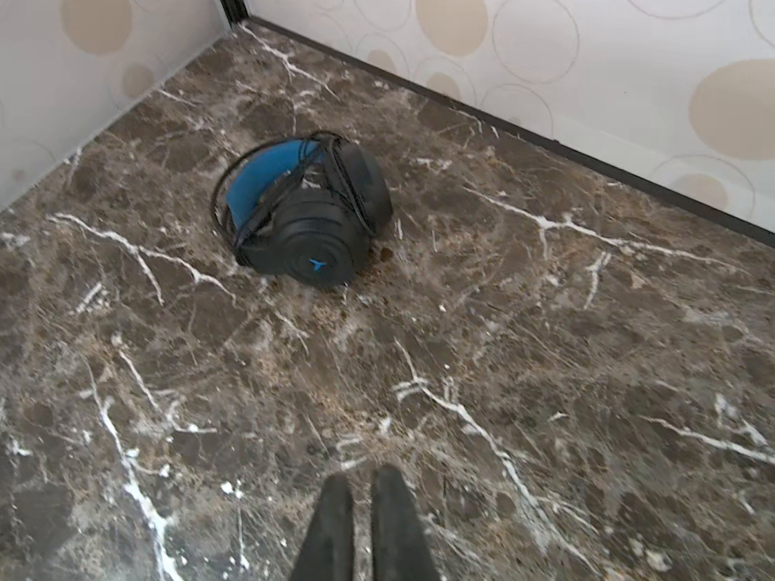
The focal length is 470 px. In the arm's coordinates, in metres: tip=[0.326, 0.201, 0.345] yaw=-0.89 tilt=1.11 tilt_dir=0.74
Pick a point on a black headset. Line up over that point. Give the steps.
Black headset: at (311, 241)
Spot straight below the gripper: (413, 567)
Error right in the image ≈ -0.075 m
Error up in the image ≈ 0.236 m
Image right, in the arm's axes = (cos(yaw), sin(yaw)) = (cos(-0.89), sin(-0.89)) = (0.629, -0.777)
Image up, in the arm's axes = (-sin(yaw), cos(yaw)) = (0.777, 0.629)
Move = error right × image right + error up × image up = -0.075 × (0.629, -0.777) + 0.236 × (0.777, 0.629) = (0.136, 0.207) m
Target = tip + move = (0.326, 0.201) + (0.136, 0.207) = (0.462, 0.408) m
Distance to move = √(0.136² + 0.207²) = 0.248 m
Lined up before the move (within 0.02 m)? 0.248 ≥ 0.02, so no
